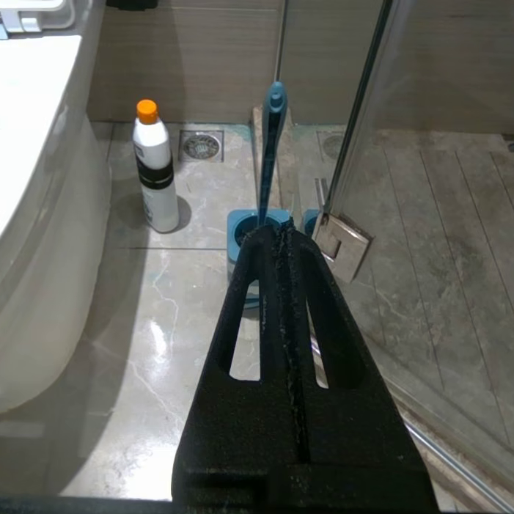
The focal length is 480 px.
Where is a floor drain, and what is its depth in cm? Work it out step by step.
Pixel: (202, 147)
Opposite edges: (180, 145), (221, 146)
Span in pixels = √((221 − 180)² + (146 − 145)²) = 41 px
Real span ≈ 9.3 cm
Depth = focal length × real span ÷ span in pixels = 480 × 9.3 ÷ 41 = 108.9 cm
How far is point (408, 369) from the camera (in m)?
0.668
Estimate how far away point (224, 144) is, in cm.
109.3
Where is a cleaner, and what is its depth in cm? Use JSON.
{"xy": [149, 134], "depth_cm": 75.8}
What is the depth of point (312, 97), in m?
1.006
